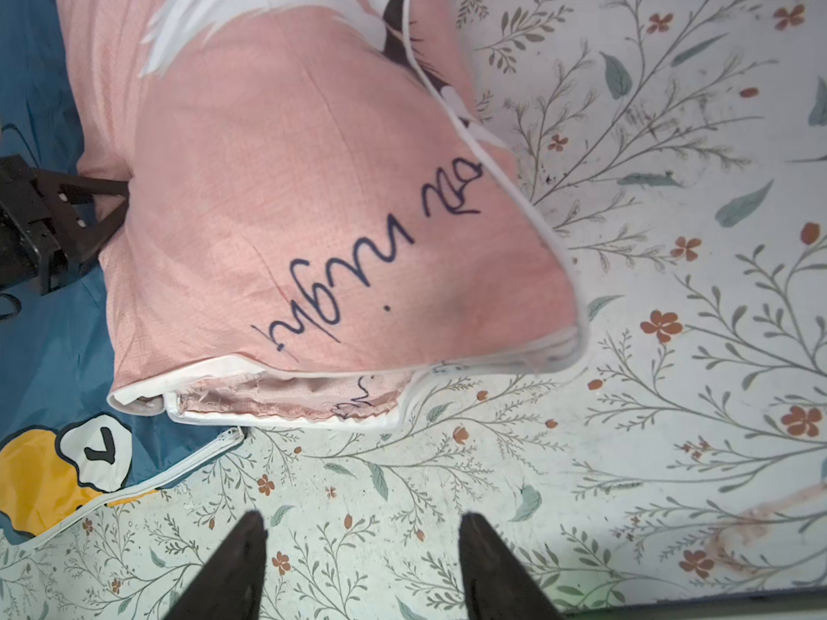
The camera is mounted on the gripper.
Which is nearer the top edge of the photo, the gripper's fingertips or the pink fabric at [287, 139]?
The pink fabric at [287, 139] is nearer the top of the photo than the gripper's fingertips.
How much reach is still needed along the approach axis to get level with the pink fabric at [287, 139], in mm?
104 mm ahead.
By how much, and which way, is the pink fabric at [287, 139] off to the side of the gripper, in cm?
3.2 cm left.
